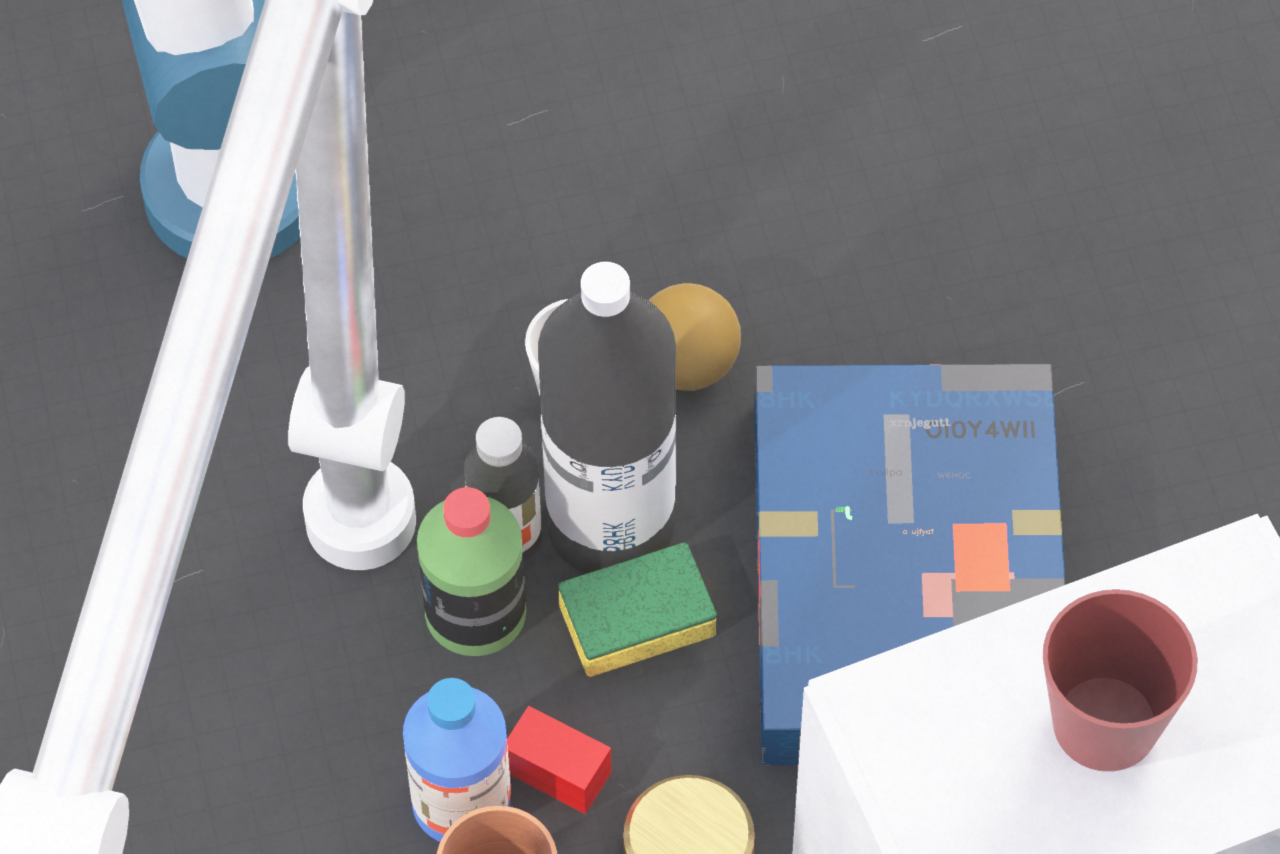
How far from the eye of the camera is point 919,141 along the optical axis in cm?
291.1

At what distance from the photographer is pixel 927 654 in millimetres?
2373

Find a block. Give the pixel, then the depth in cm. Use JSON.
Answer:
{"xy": [558, 759], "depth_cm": 262.5}

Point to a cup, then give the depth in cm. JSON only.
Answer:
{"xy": [1116, 676], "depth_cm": 235.7}

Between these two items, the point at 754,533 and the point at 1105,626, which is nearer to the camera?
the point at 1105,626

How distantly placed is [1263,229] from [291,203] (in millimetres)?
693

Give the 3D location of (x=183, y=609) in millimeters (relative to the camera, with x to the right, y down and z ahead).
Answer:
(-310, 124, 2725)

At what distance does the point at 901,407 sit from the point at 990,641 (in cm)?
38.5

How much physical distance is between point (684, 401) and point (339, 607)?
0.934 feet

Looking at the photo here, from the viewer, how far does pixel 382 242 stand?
112.99 inches

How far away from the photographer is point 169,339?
2.21m

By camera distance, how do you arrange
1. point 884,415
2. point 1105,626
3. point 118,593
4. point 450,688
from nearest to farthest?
point 118,593, point 1105,626, point 450,688, point 884,415

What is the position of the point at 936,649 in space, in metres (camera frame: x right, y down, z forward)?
(0.175, 0.132, 2.375)

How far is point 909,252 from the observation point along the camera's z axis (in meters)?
2.86

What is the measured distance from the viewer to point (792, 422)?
2730 millimetres

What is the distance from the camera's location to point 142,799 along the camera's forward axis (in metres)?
2.65

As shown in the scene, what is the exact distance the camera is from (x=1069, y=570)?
2736 millimetres

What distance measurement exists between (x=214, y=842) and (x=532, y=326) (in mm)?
410

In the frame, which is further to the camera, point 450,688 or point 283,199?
point 450,688
